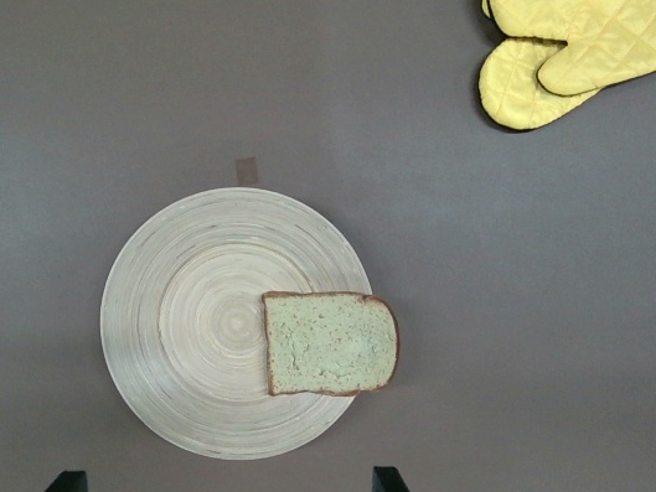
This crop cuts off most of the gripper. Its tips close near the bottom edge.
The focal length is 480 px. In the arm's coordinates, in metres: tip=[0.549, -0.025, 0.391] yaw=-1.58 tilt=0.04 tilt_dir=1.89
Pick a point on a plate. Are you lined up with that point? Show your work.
Plate: pixel (189, 279)
Spot straight below the gripper: (268, 318)
Error right in the image: about -0.089 m
Error up in the image: about 0.043 m
Image right, in the arm's axes = (cos(yaw), sin(yaw)) = (cos(-1.58), sin(-1.58)) = (-0.009, -1.000)
Image up, in the arm's axes = (-sin(yaw), cos(yaw)) = (1.000, -0.009)
Move = error right * image right + error up * image up = -0.089 * (-0.009, -1.000) + 0.043 * (1.000, -0.009) = (0.044, 0.089) m
New position = tip + move = (0.549, -0.025) + (0.044, 0.089) = (0.593, 0.064) m
Distance to move = sqrt(0.044^2 + 0.089^2) = 0.099 m
Lined up (within 0.02 m)? 0.099 >= 0.02, so no
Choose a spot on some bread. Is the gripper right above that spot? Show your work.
Bread: pixel (331, 341)
Spot straight below the gripper: (268, 318)
Error right in the image: about 0.068 m
Error up in the image: about -0.021 m
Image right, in the arm's axes = (cos(yaw), sin(yaw)) = (cos(-1.58), sin(-1.58)) = (-0.009, -1.000)
Image up, in the arm's axes = (-sin(yaw), cos(yaw)) = (1.000, -0.009)
Move = error right * image right + error up * image up = 0.068 * (-0.009, -1.000) + (-0.021) * (1.000, -0.009) = (-0.022, -0.068) m
New position = tip + move = (0.549, -0.025) + (-0.022, -0.068) = (0.527, -0.093) m
Distance to move = sqrt((-0.022)^2 + (-0.068)^2) = 0.071 m
Lined up (within 0.02 m)? 0.071 >= 0.02, so no
